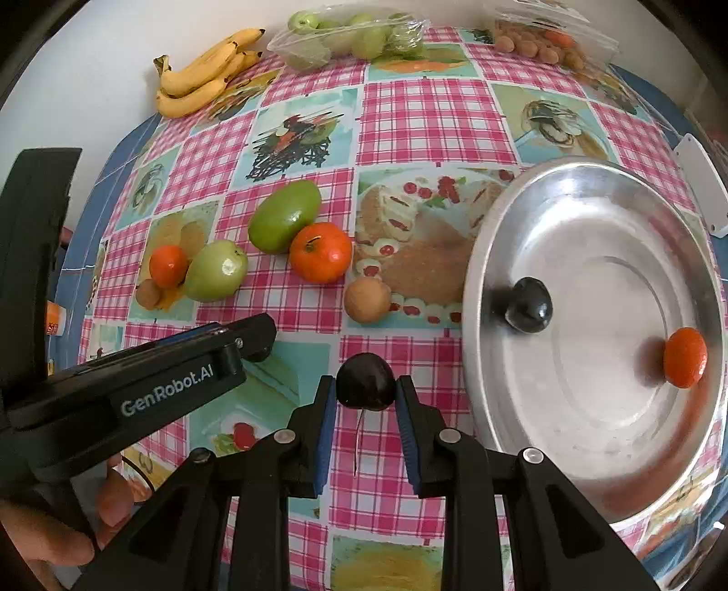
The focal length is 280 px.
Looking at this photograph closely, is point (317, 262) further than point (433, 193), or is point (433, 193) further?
point (433, 193)

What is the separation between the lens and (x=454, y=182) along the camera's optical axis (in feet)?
0.553

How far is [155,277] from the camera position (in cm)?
18.4

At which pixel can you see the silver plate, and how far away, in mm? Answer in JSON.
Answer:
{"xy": [591, 204], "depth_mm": 134}

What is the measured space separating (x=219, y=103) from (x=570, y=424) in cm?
52.0

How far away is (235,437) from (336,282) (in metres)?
0.127

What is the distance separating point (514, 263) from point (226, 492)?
0.563 ft

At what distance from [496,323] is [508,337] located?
1.4 cm

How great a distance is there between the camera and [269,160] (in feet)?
0.703

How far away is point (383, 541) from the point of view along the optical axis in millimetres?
126

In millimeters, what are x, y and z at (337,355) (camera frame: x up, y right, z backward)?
(-25, -15, -162)

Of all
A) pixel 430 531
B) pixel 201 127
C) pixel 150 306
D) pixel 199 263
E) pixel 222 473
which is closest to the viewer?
pixel 222 473

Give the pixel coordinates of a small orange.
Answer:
[685, 357]

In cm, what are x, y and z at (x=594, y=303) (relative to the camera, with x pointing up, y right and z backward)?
(0.5, 14.6, -13.1)

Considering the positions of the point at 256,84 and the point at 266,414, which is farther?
the point at 256,84

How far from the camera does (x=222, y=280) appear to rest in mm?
163

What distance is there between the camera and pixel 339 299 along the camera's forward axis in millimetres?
170

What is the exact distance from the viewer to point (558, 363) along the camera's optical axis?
0.428 ft

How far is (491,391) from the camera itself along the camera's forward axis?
0.116m
